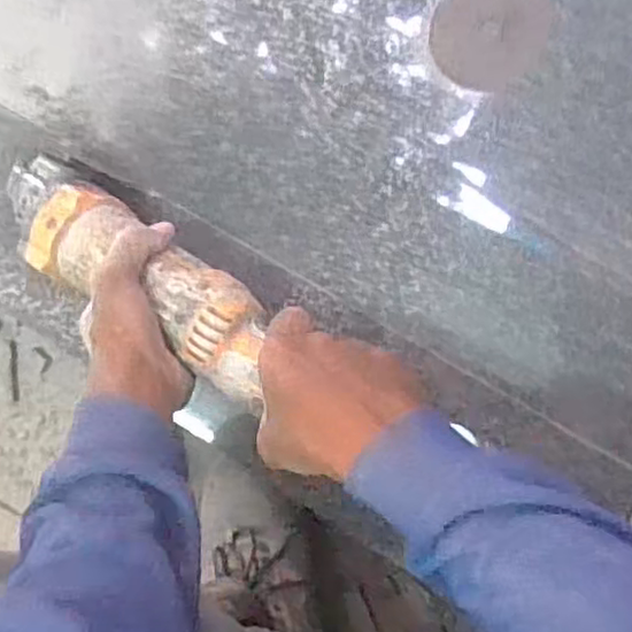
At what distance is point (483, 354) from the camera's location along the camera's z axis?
1.711 ft

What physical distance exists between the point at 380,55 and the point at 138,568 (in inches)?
14.85

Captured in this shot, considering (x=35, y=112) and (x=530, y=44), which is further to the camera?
(x=35, y=112)

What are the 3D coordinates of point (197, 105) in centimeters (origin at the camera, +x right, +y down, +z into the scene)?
(-9.0, -16.2, 59.1)

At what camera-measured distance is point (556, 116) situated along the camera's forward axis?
0.507 m

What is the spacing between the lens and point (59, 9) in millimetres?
629

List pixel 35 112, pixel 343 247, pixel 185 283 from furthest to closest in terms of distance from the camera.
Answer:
1. pixel 35 112
2. pixel 343 247
3. pixel 185 283

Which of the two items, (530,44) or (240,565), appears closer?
(530,44)

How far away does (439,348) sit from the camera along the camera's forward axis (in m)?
0.532

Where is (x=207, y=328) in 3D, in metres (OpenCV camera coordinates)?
(-0.067, 0.008, 0.480)

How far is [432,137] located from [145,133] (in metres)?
0.228

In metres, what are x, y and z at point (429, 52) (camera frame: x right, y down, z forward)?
(0.080, -0.185, 0.530)

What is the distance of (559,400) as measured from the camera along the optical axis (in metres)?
0.504

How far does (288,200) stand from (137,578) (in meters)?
0.302

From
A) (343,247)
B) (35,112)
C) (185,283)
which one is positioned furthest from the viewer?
(35,112)

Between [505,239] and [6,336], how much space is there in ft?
1.820

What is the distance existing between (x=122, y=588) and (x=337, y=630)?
0.421m

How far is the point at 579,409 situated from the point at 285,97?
1.014ft

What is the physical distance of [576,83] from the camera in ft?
1.647

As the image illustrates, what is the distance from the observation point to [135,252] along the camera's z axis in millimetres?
497

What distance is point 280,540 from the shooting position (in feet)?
2.215

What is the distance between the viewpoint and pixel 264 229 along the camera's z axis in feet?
1.869
